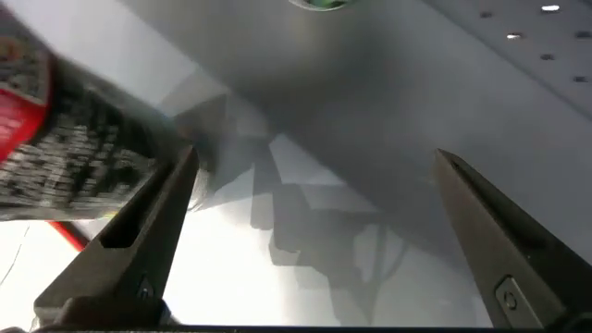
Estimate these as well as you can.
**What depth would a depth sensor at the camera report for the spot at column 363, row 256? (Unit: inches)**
8.3 in

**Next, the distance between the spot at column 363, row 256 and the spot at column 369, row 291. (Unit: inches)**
0.9 in

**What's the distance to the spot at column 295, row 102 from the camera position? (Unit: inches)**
9.2 in

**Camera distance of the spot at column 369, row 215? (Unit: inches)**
8.6 in

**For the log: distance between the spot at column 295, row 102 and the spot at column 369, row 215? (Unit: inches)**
4.0 in

